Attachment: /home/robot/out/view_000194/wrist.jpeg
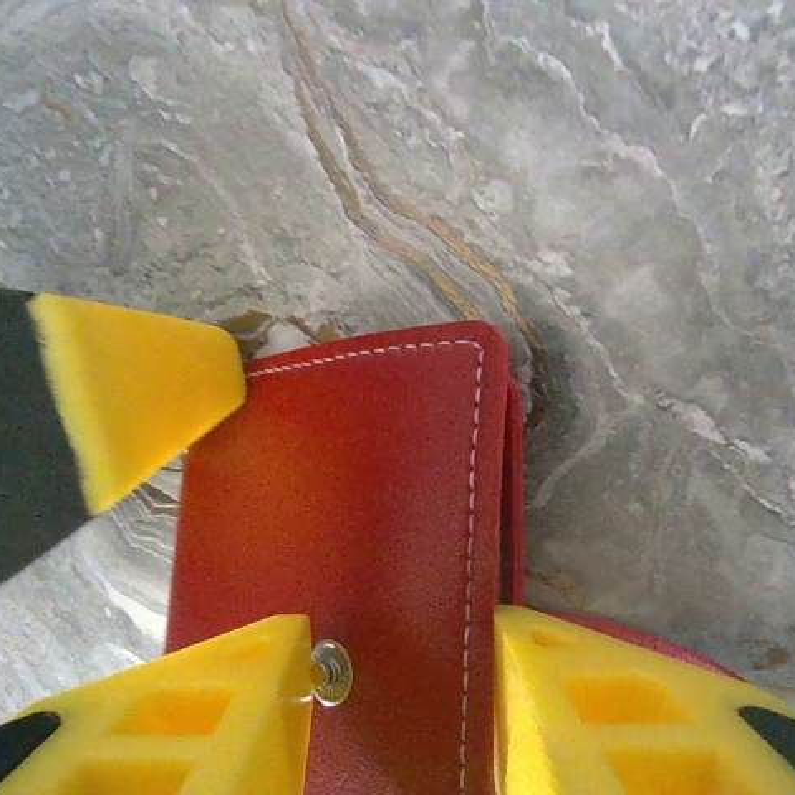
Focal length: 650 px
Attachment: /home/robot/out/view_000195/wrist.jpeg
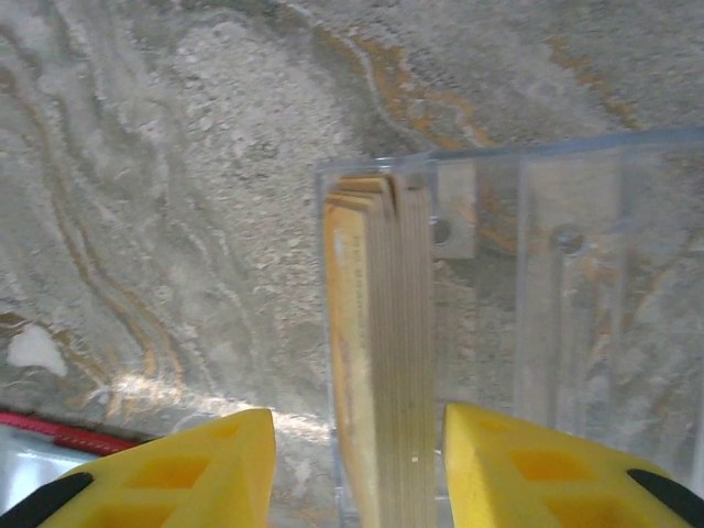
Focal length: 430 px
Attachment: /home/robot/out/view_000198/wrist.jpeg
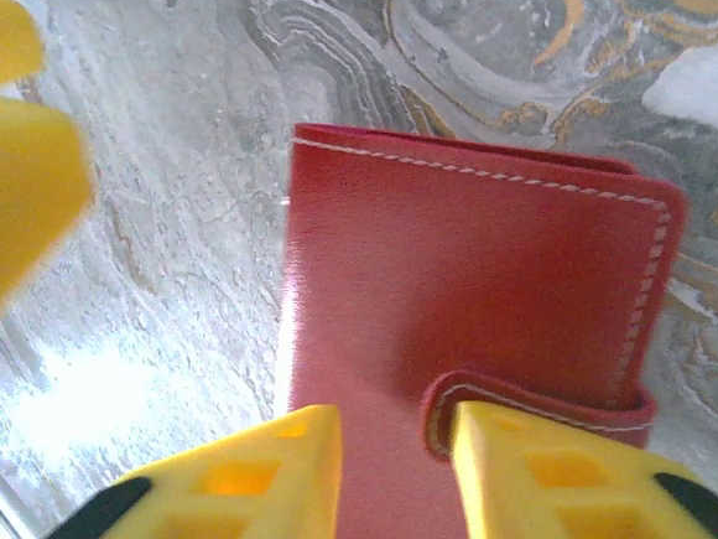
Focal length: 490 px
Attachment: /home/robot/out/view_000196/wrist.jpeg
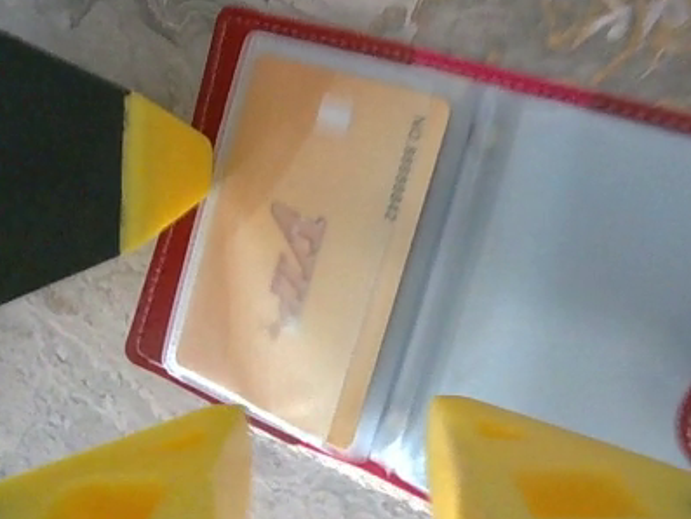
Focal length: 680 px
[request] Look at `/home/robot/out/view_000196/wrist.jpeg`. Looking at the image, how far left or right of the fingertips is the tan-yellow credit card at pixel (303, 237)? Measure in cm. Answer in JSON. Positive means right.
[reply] {"right_cm": -0.8}
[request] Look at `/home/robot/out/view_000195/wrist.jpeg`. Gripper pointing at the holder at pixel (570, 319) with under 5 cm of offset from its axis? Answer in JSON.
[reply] {"estimate": false}
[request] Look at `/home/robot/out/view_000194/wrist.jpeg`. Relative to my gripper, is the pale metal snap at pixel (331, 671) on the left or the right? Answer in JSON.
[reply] {"estimate": "left"}
